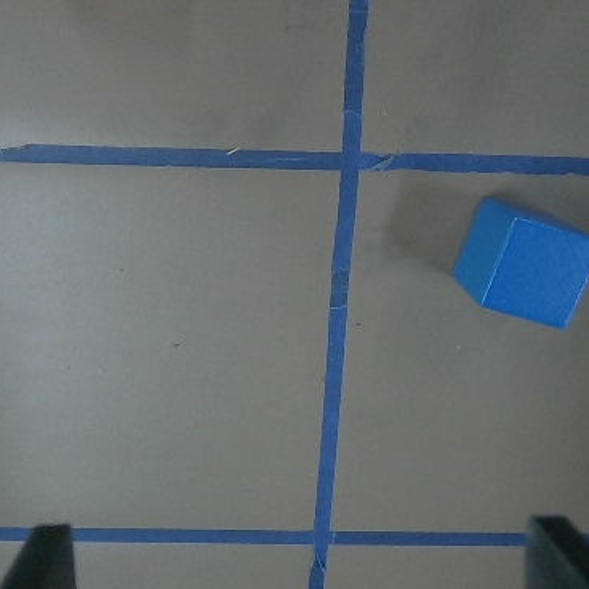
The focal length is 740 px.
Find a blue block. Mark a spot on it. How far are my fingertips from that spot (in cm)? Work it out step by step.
Where the fingertips would meet: at (294, 537), depth ≈ 16.0 cm
Blue block: at (527, 264), depth ≈ 36.8 cm
Forward = object depth - fingertip depth = 36.8 - 16.0 = 20.8 cm
Right of the fingertips ≈ 13.0 cm
Down from the fingertips ≈ -6.0 cm
Distance = sqrt(forward^2 + right^2 + down^2) = sqrt(20.8^2 + 13.0^2 + (-6.0)^2) = 25.3 cm
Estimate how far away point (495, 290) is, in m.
0.372
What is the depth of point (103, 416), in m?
0.445
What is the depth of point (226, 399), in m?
0.443
